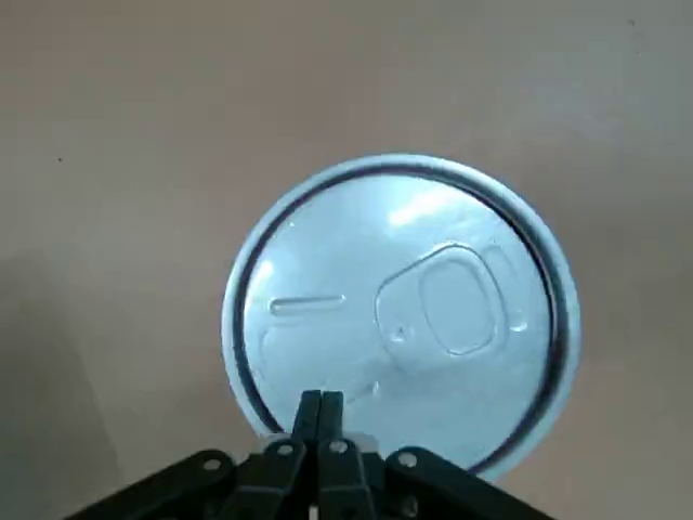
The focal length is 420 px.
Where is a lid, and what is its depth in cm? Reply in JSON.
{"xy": [401, 284], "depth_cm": 19.0}
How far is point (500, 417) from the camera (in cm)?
18.9
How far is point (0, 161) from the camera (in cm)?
42.2
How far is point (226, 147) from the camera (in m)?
0.405
